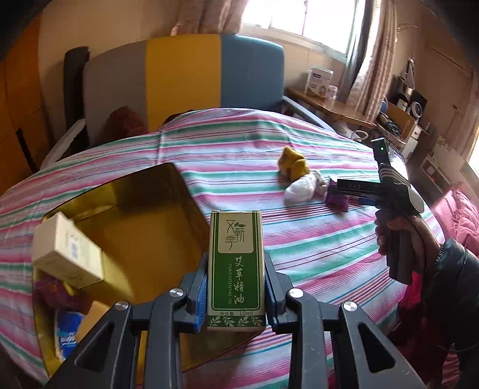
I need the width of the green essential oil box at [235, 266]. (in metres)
0.030 metres
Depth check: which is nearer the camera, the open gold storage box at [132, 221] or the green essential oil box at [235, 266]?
the green essential oil box
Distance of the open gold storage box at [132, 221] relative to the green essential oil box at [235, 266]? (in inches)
9.4 inches
